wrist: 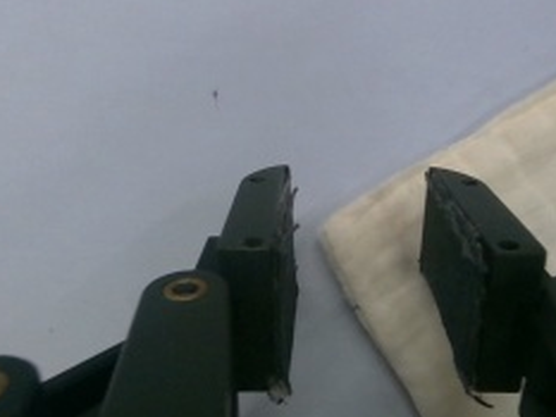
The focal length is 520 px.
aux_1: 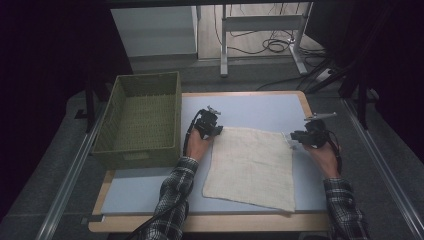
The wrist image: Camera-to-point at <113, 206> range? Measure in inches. 5.1
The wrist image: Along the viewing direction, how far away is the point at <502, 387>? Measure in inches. 3.0
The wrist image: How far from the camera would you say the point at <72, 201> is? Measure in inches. 5.2
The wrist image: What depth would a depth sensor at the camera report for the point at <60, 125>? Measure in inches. 5.6
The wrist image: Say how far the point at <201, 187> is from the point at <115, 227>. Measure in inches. 0.9
